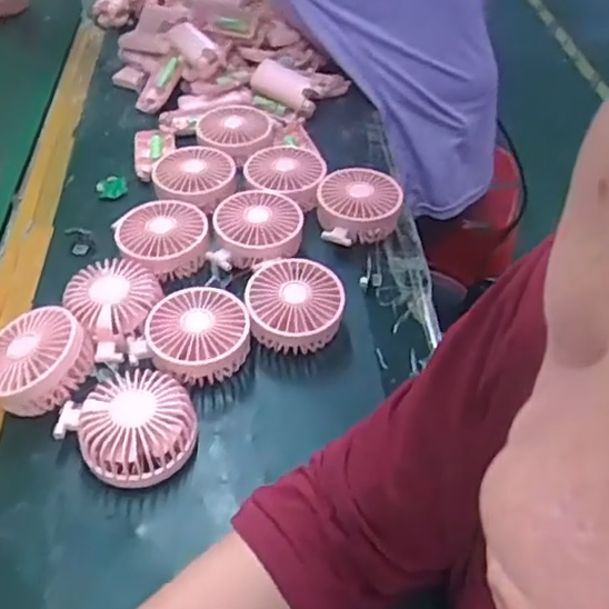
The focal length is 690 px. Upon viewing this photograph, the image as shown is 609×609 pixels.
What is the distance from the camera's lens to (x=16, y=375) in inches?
21.19

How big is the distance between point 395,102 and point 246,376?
1.682 ft

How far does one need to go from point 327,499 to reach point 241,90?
0.59 meters

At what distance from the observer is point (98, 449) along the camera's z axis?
1.705ft

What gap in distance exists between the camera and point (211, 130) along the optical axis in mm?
786

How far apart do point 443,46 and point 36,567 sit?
0.78m

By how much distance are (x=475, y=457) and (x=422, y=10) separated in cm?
72.6

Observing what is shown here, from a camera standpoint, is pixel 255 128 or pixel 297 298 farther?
pixel 255 128

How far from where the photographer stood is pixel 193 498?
0.52m

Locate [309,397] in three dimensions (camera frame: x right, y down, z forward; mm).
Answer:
(4, 81, 609)

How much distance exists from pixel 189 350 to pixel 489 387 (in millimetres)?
322

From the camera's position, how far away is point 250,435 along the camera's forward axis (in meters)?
0.56

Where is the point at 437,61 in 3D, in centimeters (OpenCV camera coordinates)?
(18.2, -33.4, 93.8)

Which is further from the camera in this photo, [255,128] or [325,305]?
[255,128]

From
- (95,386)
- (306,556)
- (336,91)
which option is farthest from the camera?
(336,91)

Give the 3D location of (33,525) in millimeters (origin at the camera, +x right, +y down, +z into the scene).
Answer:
(-199, 162, 513)

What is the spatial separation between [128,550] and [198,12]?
78.4 centimetres

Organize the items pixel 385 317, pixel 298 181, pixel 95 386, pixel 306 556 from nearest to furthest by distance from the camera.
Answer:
pixel 306 556 → pixel 95 386 → pixel 385 317 → pixel 298 181

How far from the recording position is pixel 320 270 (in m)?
0.64

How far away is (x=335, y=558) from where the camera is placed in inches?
16.53

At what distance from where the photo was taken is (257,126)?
0.81 metres

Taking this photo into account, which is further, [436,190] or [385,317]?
[436,190]

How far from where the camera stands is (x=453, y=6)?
0.89 meters
